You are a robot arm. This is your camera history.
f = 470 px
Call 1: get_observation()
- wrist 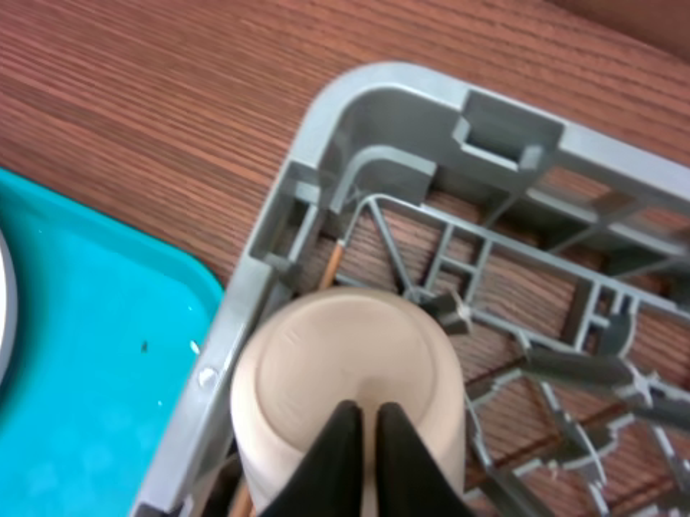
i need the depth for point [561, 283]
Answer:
Approx. 22.1 cm.
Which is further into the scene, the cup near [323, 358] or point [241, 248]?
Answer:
Point [241, 248].
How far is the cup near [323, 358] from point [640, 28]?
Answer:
Approx. 25.3 cm.
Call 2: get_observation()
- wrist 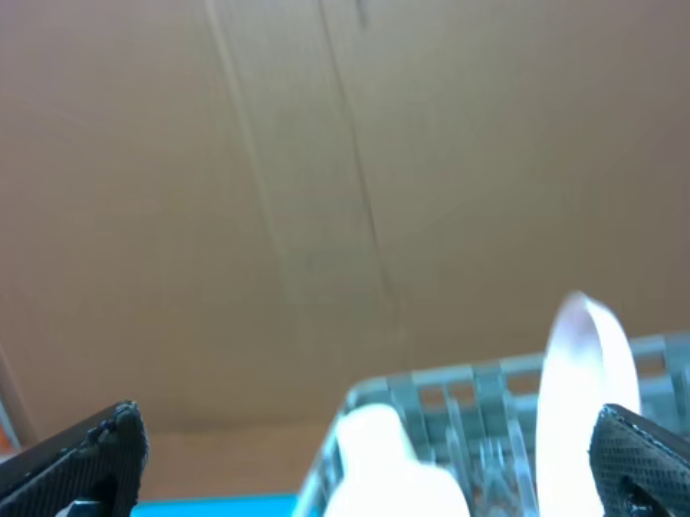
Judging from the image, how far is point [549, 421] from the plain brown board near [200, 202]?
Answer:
Approx. 53.9 cm.
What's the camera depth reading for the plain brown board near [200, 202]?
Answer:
Approx. 69.3 cm.
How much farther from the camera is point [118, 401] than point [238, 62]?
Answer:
Approx. 20.6 cm.
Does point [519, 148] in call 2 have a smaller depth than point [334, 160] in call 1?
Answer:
No.
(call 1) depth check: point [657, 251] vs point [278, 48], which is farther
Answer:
Point [278, 48].
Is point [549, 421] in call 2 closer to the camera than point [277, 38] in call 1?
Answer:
No.
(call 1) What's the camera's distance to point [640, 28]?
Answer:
Approx. 23.8 cm.
